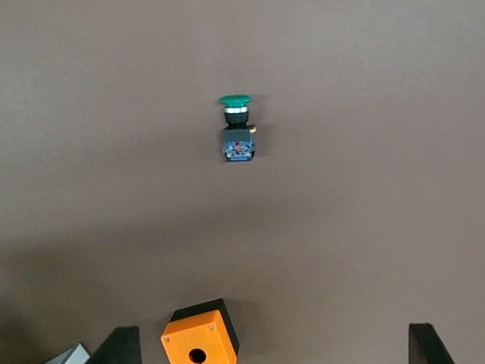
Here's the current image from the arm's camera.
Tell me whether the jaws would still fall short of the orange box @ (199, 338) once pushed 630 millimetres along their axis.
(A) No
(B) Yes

(A) No

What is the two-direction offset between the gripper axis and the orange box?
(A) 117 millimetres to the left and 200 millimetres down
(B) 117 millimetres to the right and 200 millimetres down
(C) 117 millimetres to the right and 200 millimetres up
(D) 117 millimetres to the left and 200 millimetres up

(A) 117 millimetres to the left and 200 millimetres down

